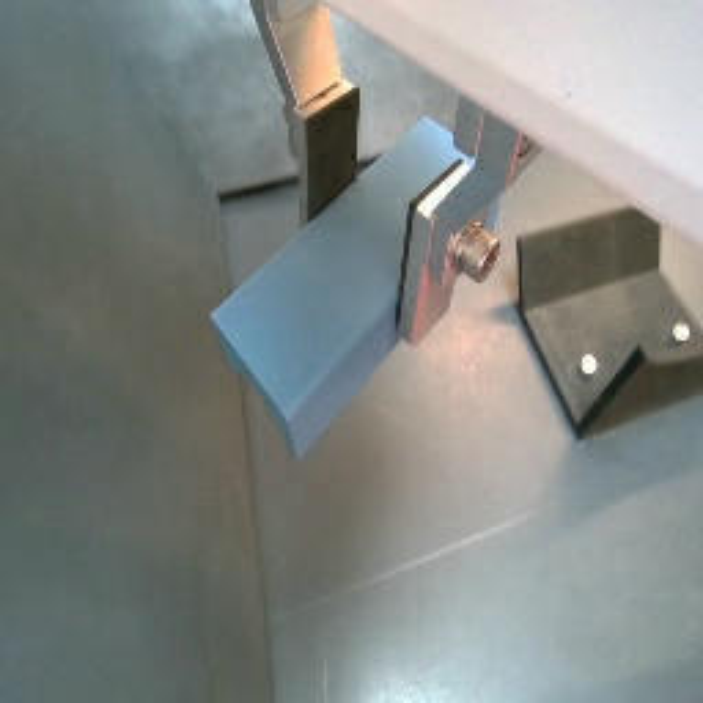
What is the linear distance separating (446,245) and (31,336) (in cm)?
18.2

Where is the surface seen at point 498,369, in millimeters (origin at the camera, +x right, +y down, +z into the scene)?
(108, 8, 299)

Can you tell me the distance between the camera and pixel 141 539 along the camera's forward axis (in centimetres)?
19.0

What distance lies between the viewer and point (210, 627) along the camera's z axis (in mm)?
199

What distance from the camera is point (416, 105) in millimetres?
377

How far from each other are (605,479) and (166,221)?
1.024 ft

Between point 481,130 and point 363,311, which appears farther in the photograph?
point 363,311

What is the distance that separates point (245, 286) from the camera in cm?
14.5

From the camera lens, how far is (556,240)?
1.002ft

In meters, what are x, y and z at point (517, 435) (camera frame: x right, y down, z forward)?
(0.113, 0.039, 0.278)

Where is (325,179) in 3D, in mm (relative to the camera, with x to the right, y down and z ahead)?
(-6, -47, 155)

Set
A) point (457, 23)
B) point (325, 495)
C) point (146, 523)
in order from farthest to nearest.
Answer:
point (325, 495), point (146, 523), point (457, 23)

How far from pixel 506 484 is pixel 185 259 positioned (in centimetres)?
23.6

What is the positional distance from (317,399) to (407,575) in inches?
5.67

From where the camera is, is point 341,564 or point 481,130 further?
point 341,564

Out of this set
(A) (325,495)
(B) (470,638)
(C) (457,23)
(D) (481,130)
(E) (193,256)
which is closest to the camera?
(C) (457,23)

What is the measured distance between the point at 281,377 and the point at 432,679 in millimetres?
164

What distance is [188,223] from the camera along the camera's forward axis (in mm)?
309

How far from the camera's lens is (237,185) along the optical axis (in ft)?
1.178

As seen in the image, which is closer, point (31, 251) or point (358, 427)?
point (31, 251)

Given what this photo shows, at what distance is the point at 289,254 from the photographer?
0.150 m

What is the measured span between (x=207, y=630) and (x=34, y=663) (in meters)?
0.069

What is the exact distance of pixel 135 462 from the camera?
203 millimetres
